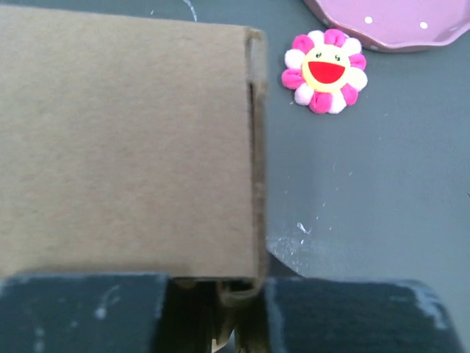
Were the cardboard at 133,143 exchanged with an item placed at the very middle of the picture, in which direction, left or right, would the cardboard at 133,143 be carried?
right
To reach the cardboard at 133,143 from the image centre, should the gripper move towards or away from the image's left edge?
towards
